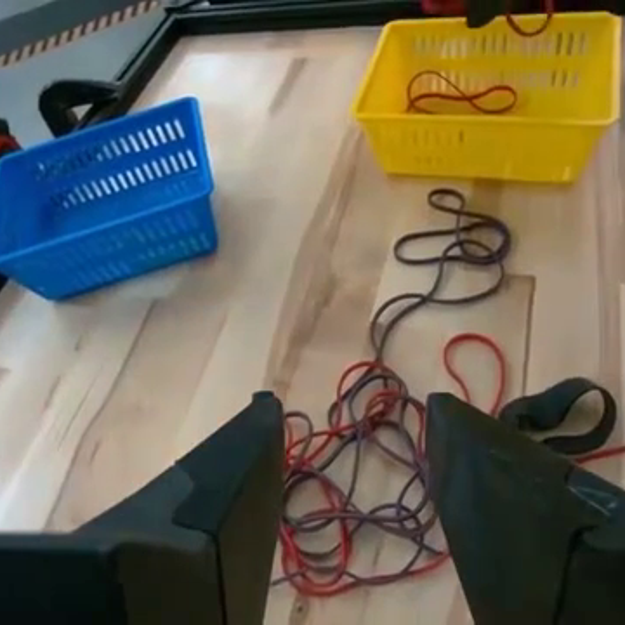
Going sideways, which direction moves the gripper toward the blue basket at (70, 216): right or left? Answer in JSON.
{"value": "left"}
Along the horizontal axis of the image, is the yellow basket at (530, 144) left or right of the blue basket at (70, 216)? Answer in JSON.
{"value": "right"}
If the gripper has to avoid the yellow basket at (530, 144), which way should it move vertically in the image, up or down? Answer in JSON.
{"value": "down"}
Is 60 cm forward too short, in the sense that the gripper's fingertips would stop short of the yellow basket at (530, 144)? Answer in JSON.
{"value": false}
